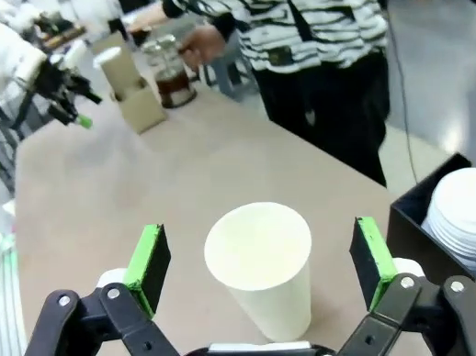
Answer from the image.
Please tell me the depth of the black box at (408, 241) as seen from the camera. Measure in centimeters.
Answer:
27.0
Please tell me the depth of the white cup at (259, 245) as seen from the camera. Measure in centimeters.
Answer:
28.8
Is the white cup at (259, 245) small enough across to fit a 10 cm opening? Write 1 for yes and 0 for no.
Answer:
1
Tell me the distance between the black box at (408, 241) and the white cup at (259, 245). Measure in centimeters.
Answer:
13.8
